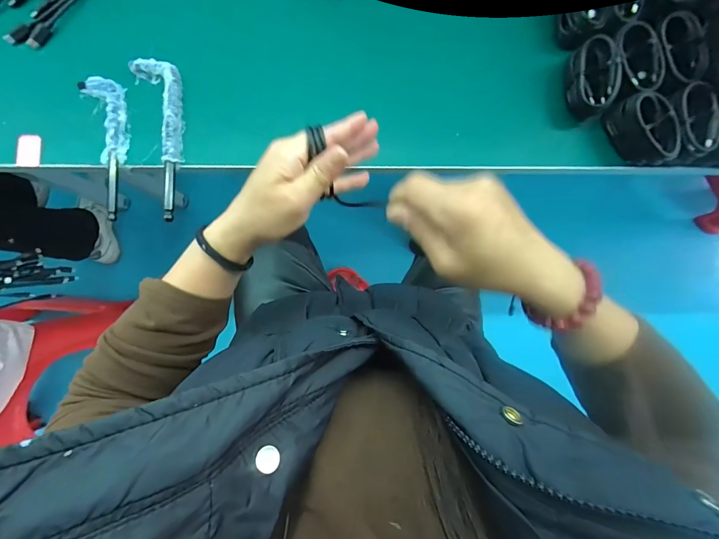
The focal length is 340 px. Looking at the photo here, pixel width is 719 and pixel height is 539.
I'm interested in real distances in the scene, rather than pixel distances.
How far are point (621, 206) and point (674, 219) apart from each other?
0.503ft

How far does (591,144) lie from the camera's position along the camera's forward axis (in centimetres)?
39.6

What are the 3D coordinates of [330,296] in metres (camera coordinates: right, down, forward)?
(-0.038, 0.036, 0.445)

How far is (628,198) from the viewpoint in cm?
115.0

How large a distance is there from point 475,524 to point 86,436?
0.164 meters

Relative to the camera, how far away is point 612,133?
373mm

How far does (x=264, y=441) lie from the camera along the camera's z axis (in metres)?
0.150

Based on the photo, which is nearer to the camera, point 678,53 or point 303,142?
point 303,142

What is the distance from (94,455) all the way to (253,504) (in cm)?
6.0

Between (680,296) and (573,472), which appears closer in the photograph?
(573,472)

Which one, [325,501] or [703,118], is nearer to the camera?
[325,501]

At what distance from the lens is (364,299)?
44.5 centimetres

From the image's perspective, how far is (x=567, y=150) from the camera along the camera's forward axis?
16.69 inches

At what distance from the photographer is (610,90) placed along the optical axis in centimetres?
34.4

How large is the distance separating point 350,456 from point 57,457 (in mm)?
126

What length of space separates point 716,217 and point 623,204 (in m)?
0.249

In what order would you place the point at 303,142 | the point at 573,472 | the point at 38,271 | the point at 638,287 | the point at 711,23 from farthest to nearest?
the point at 638,287, the point at 38,271, the point at 711,23, the point at 303,142, the point at 573,472

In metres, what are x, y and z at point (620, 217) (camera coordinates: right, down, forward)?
(0.916, -0.182, 1.197)

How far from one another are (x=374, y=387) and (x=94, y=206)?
113.1 centimetres

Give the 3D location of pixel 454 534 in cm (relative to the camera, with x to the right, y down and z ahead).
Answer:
(4.3, 12.1, 15.6)

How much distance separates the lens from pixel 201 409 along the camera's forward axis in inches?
5.06

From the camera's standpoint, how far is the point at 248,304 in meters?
0.528

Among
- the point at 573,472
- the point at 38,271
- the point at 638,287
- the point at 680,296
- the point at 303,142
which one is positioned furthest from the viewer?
the point at 638,287
